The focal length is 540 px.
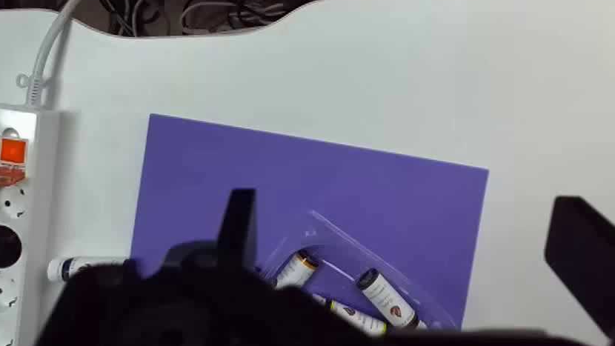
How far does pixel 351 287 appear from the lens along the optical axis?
526 mm

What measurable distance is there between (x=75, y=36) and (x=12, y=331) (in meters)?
0.279

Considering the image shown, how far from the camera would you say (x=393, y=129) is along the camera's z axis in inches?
20.14

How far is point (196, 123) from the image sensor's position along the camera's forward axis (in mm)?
512

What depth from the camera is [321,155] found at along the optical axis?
514 millimetres

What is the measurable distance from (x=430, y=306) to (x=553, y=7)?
0.303 meters

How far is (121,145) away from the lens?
51.7cm

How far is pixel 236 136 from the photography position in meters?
0.513

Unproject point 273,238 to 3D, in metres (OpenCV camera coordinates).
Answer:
(-0.033, 0.063, 0.524)

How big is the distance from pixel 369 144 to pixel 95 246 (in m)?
0.282

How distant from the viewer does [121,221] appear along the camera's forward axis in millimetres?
526

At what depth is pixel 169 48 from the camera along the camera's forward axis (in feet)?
1.659

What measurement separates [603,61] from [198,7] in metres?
0.926

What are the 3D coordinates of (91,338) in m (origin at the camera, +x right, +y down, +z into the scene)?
(-0.036, 0.027, 0.091)

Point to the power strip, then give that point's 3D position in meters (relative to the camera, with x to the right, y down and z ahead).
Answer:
(25,268), at (-0.256, 0.087, 0.496)
